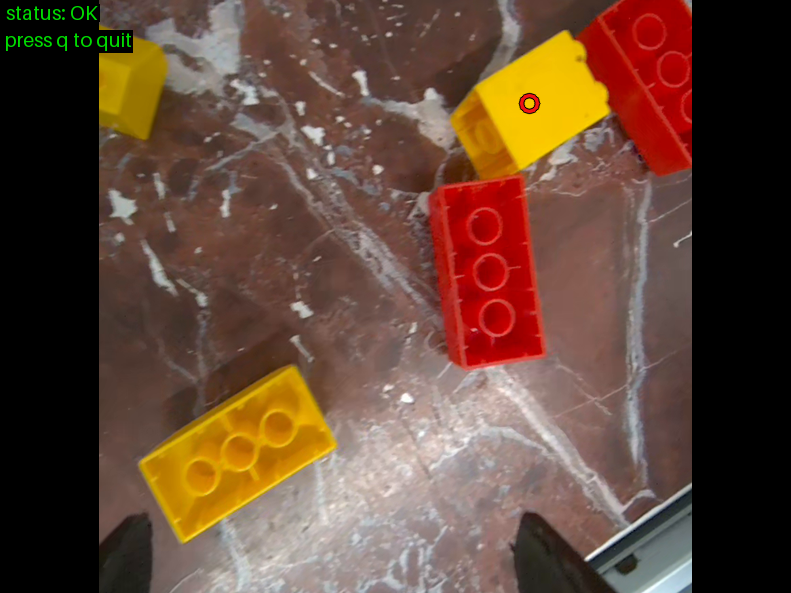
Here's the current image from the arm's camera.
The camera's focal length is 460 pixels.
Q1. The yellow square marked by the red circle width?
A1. Close to 1.3 inches.

